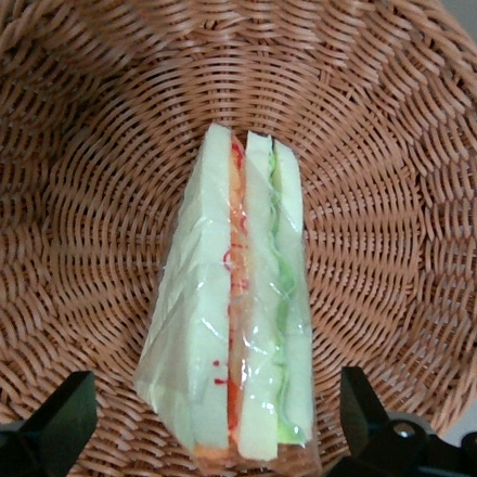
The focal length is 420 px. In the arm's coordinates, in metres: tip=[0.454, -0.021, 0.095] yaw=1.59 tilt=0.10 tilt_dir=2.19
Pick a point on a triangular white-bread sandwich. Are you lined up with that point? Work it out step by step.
Triangular white-bread sandwich: at (237, 312)
Spot straight below the gripper: (247, 366)
Offset right in the picture ~ -0.004 m
Offset up in the picture ~ 0.024 m
Picture right, in the arm's axes = (cos(yaw), sin(yaw)) = (cos(1.59), sin(1.59)) = (-0.019, 1.000)
Picture up, in the arm's axes = (-sin(yaw), cos(yaw)) = (-1.000, -0.019)
Move = offset right * picture right + offset up * picture up = -0.004 * (-0.019, 1.000) + 0.024 * (-1.000, -0.019) = (-0.024, -0.004) m
Goal = tip + move = (0.454, -0.021) + (-0.024, -0.004) = (0.430, -0.025) m
Length of the move = sqrt((-0.024)**2 + (-0.004)**2) = 0.024 m
Lined up (within 0.02 m)? 0.024 >= 0.02, so no
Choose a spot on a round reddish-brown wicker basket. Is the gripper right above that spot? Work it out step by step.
Round reddish-brown wicker basket: at (416, 129)
Spot straight below the gripper: (247, 366)
Offset right in the picture ~ 0.096 m
Offset up in the picture ~ 0.100 m
Picture right, in the arm's axes = (cos(yaw), sin(yaw)) = (cos(1.59), sin(1.59)) = (-0.019, 1.000)
Picture up, in the arm's axes = (-sin(yaw), cos(yaw)) = (-1.000, -0.019)
Move = offset right * picture right + offset up * picture up = 0.096 * (-0.019, 1.000) + 0.100 * (-1.000, -0.019) = (-0.102, 0.094) m
Goal = tip + move = (0.454, -0.021) + (-0.102, 0.094) = (0.352, 0.073) m
Length of the move = sqrt((-0.102)**2 + 0.094**2) = 0.139 m
Lined up (within 0.02 m)? 0.139 >= 0.02, so no
